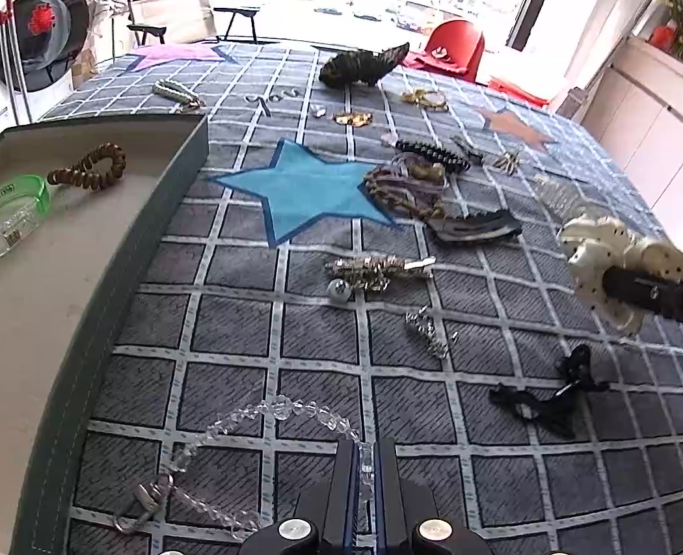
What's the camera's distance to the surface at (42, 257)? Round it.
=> About 8 in
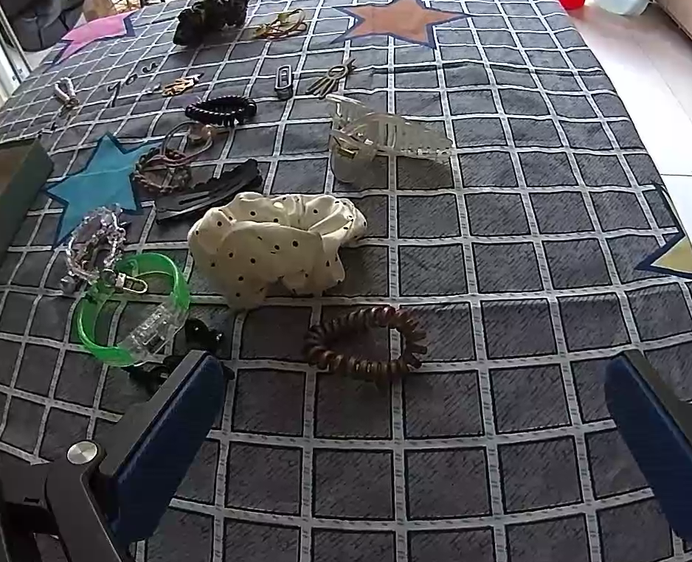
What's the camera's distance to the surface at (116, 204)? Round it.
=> About 12 in
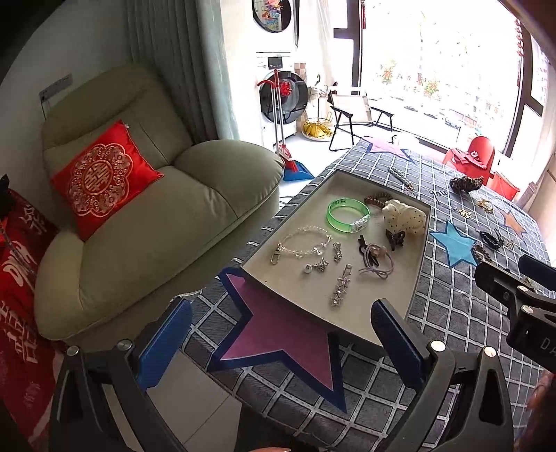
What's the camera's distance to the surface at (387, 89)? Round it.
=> About 62 in
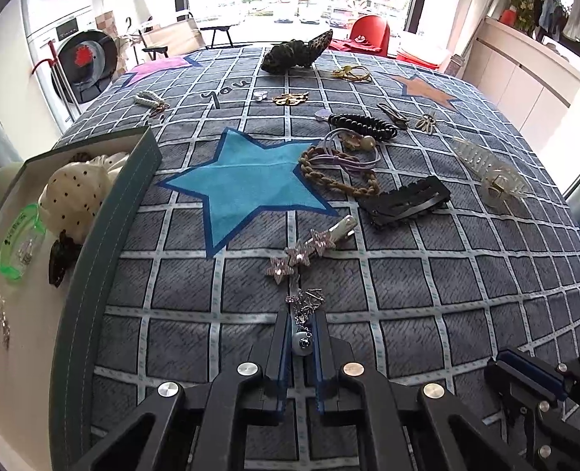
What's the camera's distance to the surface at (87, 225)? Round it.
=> About 6 in
